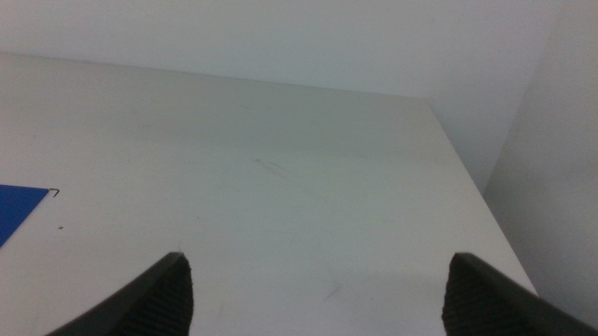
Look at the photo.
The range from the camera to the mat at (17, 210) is 0.343 meters.
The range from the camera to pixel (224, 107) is 0.547 meters.
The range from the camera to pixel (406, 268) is 0.340 meters.
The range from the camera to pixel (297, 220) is 0.373 meters.
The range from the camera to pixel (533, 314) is 0.082 meters.
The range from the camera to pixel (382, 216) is 0.393 meters.
